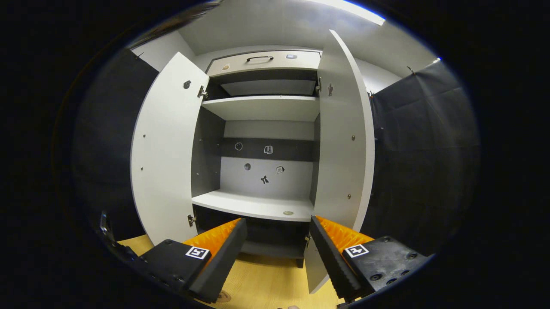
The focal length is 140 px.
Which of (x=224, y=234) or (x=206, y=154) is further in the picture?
(x=206, y=154)

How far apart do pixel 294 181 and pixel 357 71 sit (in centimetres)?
57.7

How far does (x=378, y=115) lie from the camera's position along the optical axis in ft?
2.975

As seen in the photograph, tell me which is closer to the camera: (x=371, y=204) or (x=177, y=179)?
(x=177, y=179)

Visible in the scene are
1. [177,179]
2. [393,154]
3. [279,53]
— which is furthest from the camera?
[393,154]

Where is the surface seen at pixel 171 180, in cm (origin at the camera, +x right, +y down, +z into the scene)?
(-34.5, 8.2, 35.1)

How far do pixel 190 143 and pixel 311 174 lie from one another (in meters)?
0.551

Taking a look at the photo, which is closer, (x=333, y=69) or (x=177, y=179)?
(x=333, y=69)

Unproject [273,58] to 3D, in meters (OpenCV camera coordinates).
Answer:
(-0.012, -0.478, 0.435)

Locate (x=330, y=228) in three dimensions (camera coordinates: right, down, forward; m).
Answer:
(0.052, 0.077, 0.109)

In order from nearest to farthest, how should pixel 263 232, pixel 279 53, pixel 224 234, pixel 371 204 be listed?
pixel 224 234, pixel 279 53, pixel 263 232, pixel 371 204

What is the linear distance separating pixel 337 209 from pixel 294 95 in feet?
2.204

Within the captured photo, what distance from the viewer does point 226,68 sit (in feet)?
1.491

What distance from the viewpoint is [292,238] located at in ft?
1.888

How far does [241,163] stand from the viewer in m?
0.683

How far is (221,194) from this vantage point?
609 mm

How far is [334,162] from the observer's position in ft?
0.903

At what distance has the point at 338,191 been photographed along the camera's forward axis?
0.234 metres

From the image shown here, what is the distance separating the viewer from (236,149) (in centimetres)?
68.7

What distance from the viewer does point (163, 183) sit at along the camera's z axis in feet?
1.034

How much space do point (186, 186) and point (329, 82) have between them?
602 mm

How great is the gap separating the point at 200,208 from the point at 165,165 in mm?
303

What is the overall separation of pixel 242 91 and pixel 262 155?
41.0 cm
